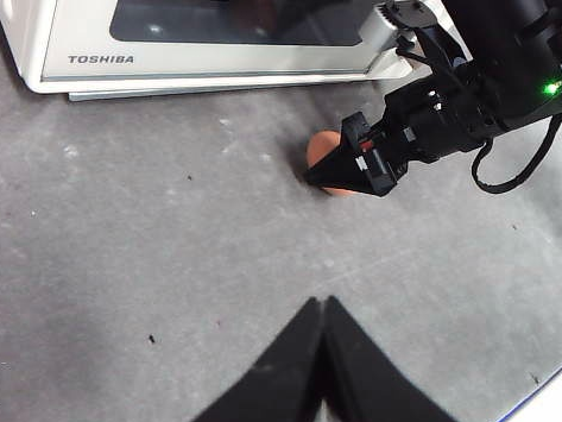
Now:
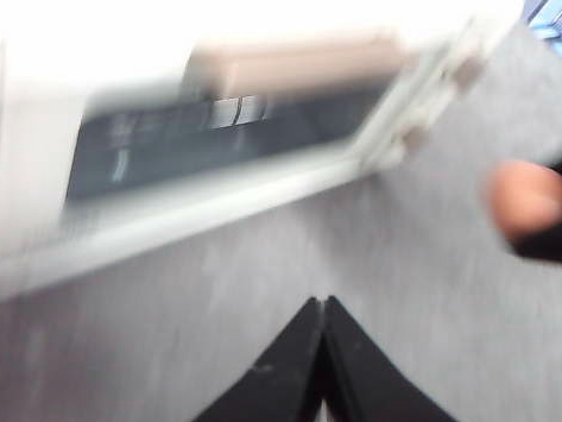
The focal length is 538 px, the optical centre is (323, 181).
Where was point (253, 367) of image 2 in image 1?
on the gripper
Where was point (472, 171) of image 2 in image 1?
hidden
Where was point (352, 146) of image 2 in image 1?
[363, 52]
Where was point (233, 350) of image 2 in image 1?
[241, 209]
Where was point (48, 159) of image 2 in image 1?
out of view
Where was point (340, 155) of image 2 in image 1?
[351, 59]
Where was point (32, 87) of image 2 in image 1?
out of view
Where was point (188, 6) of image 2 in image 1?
out of view
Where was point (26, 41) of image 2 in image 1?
out of view
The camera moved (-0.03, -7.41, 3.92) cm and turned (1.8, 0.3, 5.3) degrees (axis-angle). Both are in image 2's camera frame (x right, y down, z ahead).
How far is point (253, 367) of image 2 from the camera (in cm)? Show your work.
Match in image 1: it moves with the camera, so can't triangulate
Estimated depth ≈ 9.0 cm
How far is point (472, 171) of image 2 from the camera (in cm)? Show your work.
Match in image 1: hidden, so can't triangulate
Estimated depth ≈ 62.0 cm
